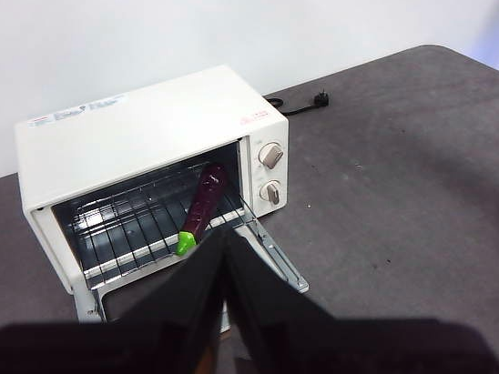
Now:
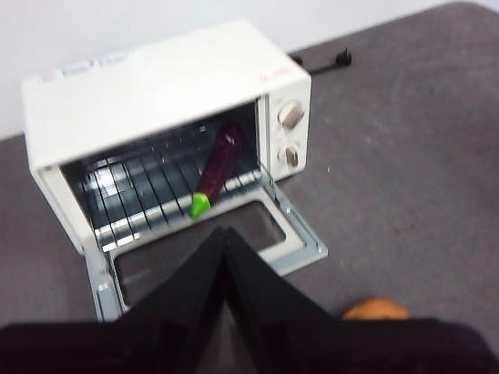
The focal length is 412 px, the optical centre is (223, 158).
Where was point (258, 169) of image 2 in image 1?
[241, 207]
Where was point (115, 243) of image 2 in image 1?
[103, 281]
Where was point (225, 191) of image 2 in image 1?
[210, 228]
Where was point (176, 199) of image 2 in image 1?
[163, 237]
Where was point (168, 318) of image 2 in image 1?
on the gripper
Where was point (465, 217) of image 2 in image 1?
[438, 250]
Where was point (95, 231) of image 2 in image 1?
[84, 270]
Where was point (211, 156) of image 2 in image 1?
[196, 196]
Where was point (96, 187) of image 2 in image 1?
[86, 227]
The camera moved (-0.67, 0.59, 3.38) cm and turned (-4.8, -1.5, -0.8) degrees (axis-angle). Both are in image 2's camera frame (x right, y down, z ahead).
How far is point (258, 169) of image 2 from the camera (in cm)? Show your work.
Match in image 1: (241, 207)
Lens distortion: small
With the camera's turn undone = (241, 207) rotated by (4.8, 1.5, 0.8) degrees = (251, 173)
Disparity in x = 251 − 258 = -7 px, too small to triangulate
Estimated depth ≈ 63.1 cm
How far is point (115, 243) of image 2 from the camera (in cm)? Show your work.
Match in image 1: (103, 281)
Lens distortion: small
With the camera's turn undone = (103, 281) rotated by (4.8, 1.5, 0.8) degrees = (116, 242)
Disparity in x = 116 − 115 = 1 px, too small to triangulate
Estimated depth ≈ 57.2 cm
